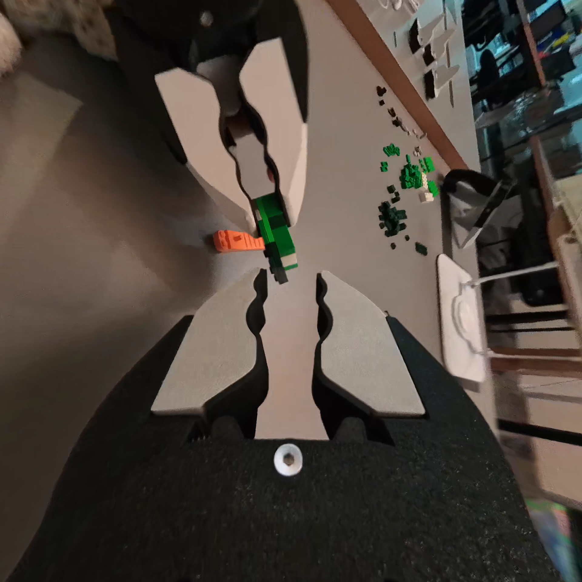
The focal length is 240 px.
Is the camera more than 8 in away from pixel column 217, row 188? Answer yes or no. no
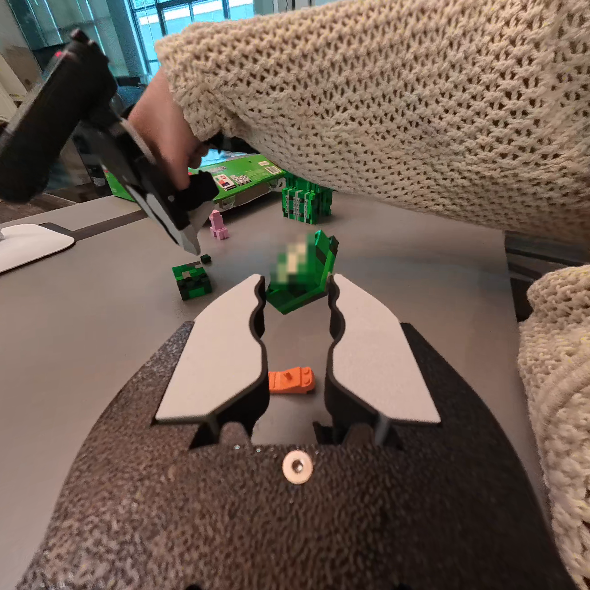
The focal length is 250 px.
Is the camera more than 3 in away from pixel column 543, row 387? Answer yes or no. yes
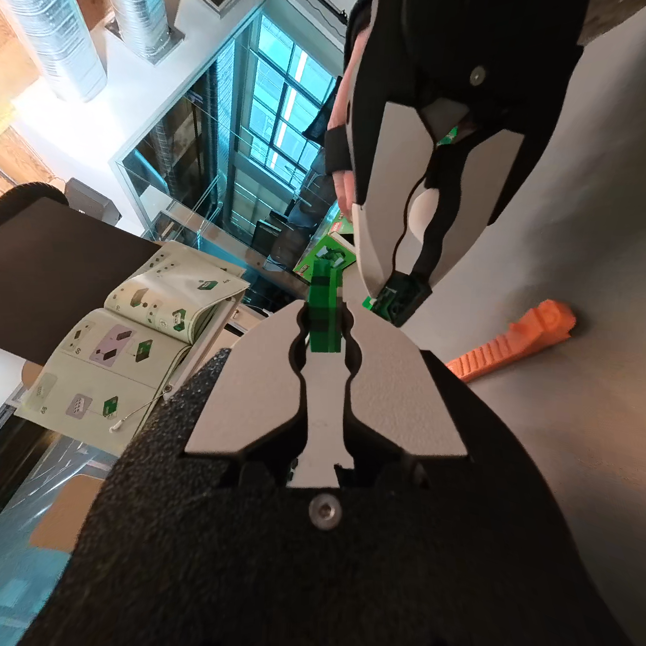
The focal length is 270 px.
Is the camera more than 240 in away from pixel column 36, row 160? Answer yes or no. no
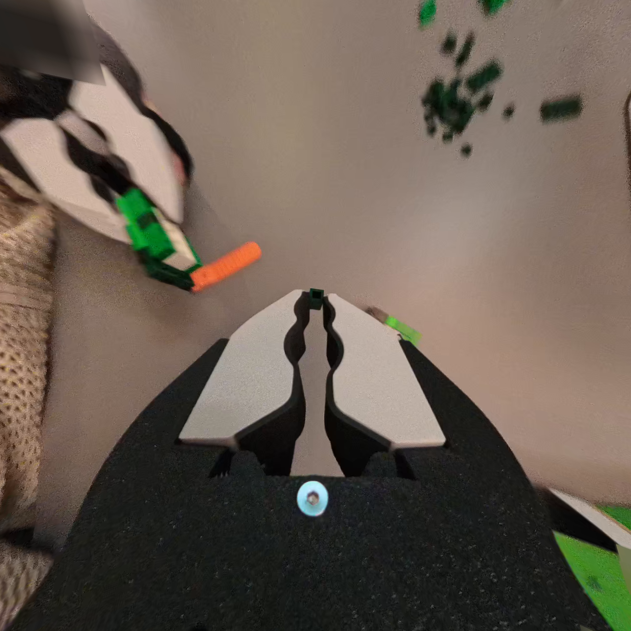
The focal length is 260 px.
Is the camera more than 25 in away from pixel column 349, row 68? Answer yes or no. no
